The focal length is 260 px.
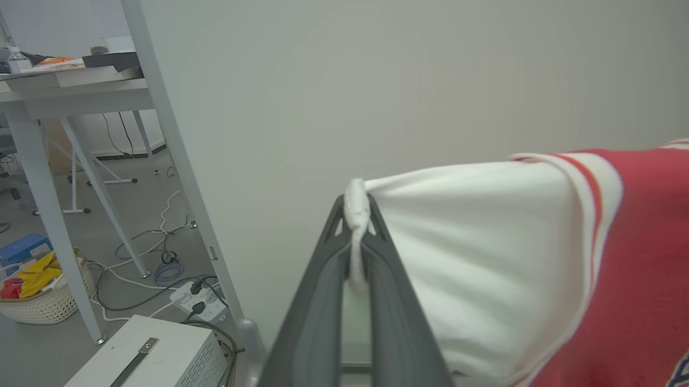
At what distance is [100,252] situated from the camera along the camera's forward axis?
1215 mm

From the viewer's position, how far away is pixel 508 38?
0.307 metres

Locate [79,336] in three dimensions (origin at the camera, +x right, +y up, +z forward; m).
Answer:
(-0.868, -0.498, 0.810)

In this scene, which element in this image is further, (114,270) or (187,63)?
(114,270)

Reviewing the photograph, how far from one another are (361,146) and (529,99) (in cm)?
22.8

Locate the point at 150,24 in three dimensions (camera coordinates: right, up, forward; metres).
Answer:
(-0.247, 0.206, 0.325)

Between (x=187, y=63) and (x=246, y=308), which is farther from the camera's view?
(x=246, y=308)

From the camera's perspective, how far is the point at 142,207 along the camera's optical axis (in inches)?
63.36

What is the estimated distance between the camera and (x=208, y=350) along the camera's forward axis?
651 millimetres

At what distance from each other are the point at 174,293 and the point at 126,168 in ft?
6.086

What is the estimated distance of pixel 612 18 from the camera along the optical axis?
0.950 feet

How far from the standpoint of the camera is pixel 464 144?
1.213ft

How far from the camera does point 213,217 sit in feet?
1.512

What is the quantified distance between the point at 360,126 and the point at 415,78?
93 millimetres

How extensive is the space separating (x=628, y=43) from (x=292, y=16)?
1.349ft

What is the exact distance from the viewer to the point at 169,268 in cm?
110.6

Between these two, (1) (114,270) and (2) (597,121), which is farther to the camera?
(1) (114,270)
